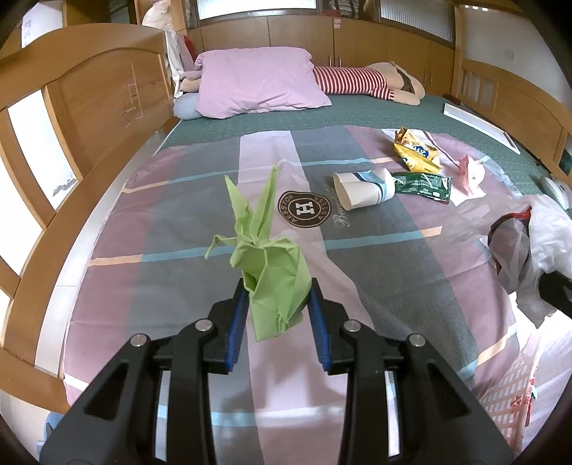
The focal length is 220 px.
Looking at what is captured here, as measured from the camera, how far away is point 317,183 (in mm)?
371

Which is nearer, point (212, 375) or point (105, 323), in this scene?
point (212, 375)

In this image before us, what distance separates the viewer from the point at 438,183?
31.2cm

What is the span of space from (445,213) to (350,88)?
83.2cm

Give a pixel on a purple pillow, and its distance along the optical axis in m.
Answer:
(257, 82), 0.671 m

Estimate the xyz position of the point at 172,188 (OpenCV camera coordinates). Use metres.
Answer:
(-0.210, -0.084, 0.399)

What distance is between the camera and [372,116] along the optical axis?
643mm

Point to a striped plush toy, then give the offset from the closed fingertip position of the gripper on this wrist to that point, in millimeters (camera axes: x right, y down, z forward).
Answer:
[365, 82], offset (422, -744, 691)

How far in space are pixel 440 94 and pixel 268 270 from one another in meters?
1.971

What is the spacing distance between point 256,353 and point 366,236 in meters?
0.204

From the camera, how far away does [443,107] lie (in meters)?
0.840

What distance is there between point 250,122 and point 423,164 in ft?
1.679

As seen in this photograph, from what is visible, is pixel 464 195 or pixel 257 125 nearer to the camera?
pixel 464 195

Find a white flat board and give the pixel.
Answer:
[479, 123]

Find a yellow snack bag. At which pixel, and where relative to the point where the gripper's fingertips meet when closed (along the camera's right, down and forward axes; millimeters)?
[417,150], offset (294, -202, 243)

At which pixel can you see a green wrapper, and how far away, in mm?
(424, 184), 319 mm

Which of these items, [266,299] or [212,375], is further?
[212,375]

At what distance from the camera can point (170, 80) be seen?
714 millimetres

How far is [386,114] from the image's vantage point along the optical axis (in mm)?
660

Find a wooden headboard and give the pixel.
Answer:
(89, 107)

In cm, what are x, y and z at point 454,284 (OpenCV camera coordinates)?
(23.3, 7.1, 21.2)

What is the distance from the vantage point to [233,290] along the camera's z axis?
0.796ft

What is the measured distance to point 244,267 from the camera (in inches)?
4.01
